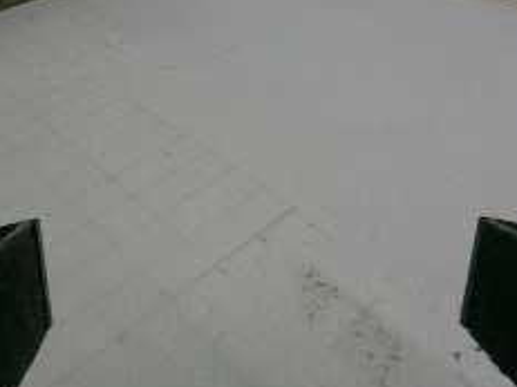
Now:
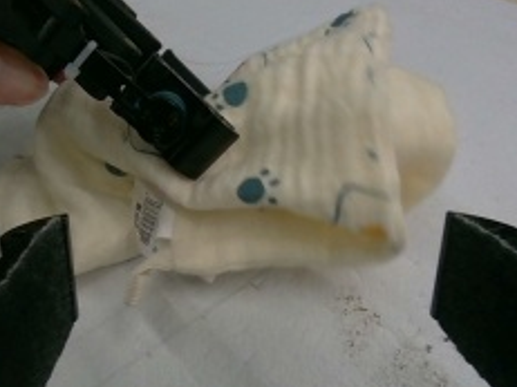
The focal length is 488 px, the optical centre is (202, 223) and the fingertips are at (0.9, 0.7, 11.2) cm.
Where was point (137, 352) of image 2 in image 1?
[110, 338]
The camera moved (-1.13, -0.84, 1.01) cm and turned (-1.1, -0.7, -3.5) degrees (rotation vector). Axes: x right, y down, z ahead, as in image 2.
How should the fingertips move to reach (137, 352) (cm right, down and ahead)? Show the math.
Match in image 1: (110, 338)
Lens distortion: small
Corrected for the turn = (110, 338) rotated by (1.1, 0.7, 3.5) degrees = (110, 322)
Disparity in y = 322 - 352 = -30 px
Pixels from centre = 322 - 223 = 99 px
Depth = (focal length × move down - pixels from centre × move ahead) / disparity = (488 × (-0.84) - 99 × 1.01) / (-30) = (-409.92 - 99.99) / (-30) = -509.91 / (-30) = 17.0 cm
Right of the camera = (x - centre x) × depth / focal length = (137 - 202) × 17.0 / 488 = -2.3 cm
Down from the camera = (y - centre y) × depth / focal length = (352 - 223) × 17.0 / 488 = 4.5 cm
From the fingertips = (right, down, depth) - fingertips = (-2.3, 4.5, 17.0) - (0.9, 0.7, 11.2) = (-3.2, 3.8, 5.8) cm
Is that point where the fingertips would close? no
